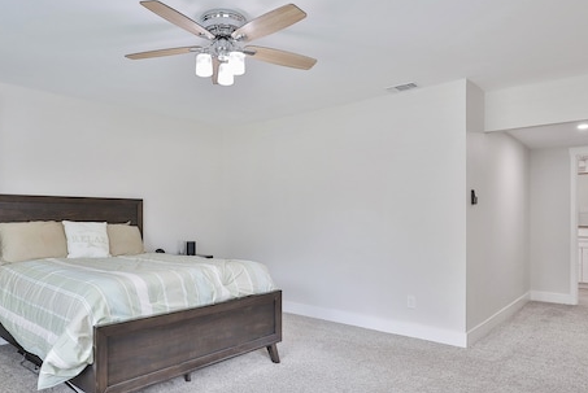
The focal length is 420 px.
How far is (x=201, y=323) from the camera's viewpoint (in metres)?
2.82

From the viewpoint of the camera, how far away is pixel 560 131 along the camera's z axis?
16.2ft

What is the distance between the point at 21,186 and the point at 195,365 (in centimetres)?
253

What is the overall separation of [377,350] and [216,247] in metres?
2.79

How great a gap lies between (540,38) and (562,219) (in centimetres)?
384

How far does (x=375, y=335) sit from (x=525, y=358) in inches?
48.5

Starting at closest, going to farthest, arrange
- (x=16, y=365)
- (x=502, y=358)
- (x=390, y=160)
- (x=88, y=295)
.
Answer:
(x=88, y=295)
(x=16, y=365)
(x=502, y=358)
(x=390, y=160)

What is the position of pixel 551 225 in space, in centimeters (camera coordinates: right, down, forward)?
(351, 40, 617)

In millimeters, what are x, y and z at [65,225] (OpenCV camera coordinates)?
(-2194, 275, 3800)

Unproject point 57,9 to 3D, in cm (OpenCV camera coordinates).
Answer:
(-142, -112, 238)

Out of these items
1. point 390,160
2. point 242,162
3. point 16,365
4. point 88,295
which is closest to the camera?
point 88,295

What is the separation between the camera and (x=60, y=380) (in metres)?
2.20

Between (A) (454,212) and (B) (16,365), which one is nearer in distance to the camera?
(B) (16,365)

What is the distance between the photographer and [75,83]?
148 inches

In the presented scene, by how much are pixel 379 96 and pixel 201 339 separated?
118 inches

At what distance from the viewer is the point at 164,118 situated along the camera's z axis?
16.7 feet

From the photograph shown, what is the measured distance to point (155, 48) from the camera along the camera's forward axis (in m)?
3.02

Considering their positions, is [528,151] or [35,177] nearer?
[35,177]

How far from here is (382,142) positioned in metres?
4.49

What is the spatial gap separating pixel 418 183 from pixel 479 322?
1452mm

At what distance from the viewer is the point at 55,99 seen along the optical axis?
4045mm

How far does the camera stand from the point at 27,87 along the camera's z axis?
150 inches

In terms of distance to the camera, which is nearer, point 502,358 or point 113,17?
point 113,17
